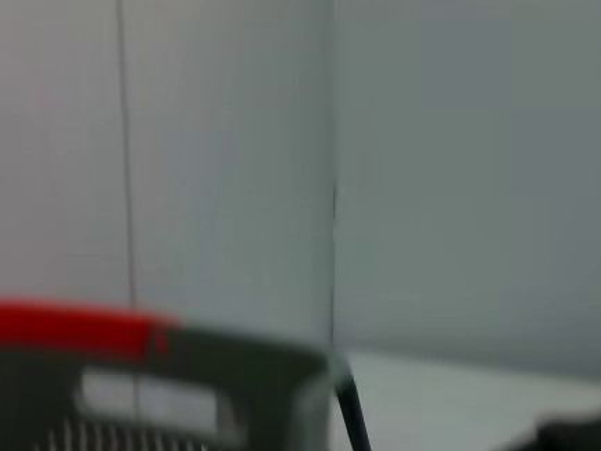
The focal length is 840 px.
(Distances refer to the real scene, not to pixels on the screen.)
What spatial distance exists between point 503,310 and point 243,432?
1.845ft

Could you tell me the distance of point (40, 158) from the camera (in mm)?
562

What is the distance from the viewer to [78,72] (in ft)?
1.929

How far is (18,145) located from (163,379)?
0.619 ft

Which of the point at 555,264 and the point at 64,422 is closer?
the point at 64,422

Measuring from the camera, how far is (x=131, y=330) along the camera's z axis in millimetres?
466

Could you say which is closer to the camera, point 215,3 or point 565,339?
point 215,3

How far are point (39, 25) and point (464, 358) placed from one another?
24.21 inches

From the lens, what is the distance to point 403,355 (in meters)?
0.998

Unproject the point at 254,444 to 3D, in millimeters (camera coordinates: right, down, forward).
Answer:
(-24, 114, 434)

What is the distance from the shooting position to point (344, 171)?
98.7 cm

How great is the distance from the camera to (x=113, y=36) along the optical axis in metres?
0.618

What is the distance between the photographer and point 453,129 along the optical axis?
3.053 feet

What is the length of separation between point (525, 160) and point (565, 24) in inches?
5.59

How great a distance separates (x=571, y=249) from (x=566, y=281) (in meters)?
0.036

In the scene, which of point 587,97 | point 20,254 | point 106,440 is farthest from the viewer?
point 587,97

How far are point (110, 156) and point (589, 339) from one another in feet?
1.848

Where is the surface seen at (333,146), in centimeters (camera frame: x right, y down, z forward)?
(3.9, -9.2, 98.2)

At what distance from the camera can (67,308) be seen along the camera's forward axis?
48.5 cm

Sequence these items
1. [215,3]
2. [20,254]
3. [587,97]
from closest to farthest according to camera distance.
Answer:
[20,254], [215,3], [587,97]

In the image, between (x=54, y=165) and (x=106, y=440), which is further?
(x=54, y=165)

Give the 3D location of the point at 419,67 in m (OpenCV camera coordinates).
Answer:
(0.130, -0.173, 0.932)

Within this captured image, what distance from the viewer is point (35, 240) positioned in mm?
562
